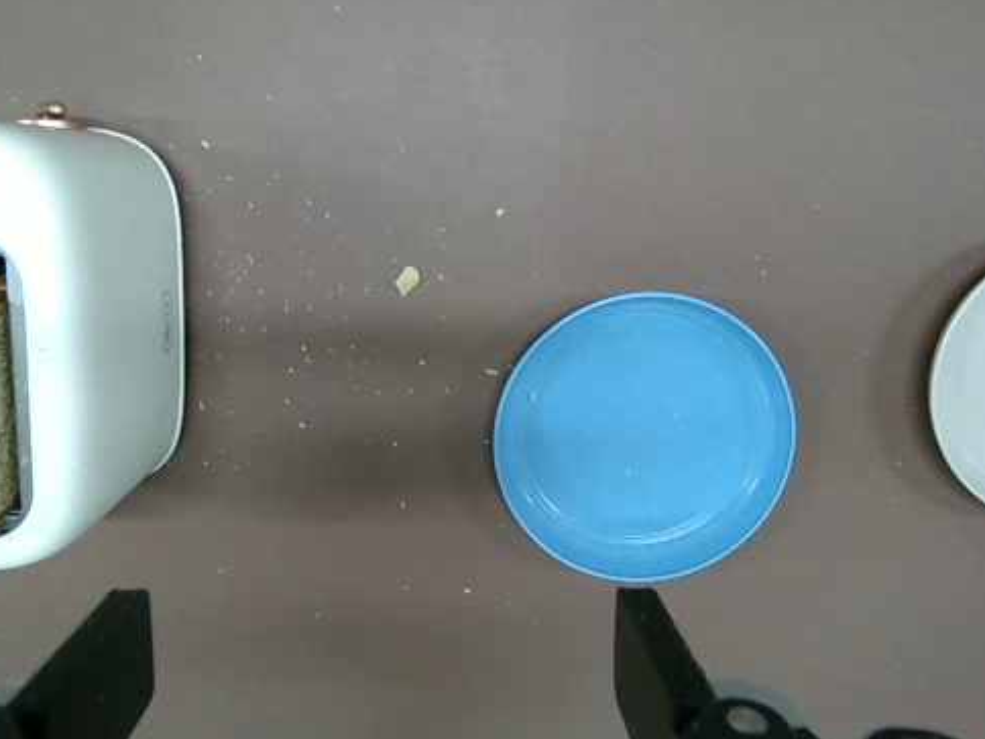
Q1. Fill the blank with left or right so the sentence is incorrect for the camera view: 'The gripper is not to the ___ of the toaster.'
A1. right

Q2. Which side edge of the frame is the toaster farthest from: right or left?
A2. right

